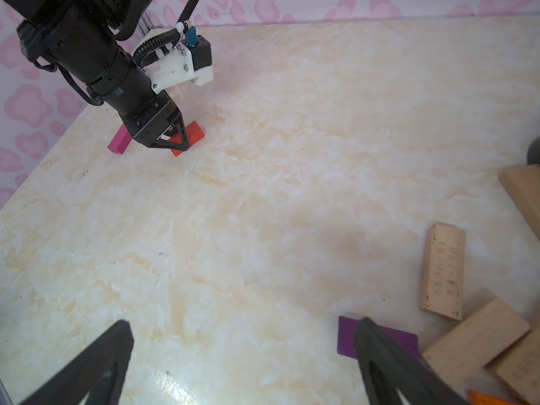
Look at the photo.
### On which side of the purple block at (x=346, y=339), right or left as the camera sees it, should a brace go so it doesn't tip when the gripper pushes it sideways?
right

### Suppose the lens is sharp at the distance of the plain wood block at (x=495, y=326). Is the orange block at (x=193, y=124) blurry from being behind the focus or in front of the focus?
behind the focus

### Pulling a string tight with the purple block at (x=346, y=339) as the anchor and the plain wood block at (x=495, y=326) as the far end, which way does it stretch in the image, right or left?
right

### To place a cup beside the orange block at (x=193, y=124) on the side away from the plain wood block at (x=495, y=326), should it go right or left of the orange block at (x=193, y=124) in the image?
left

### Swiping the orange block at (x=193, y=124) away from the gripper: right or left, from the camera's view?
left

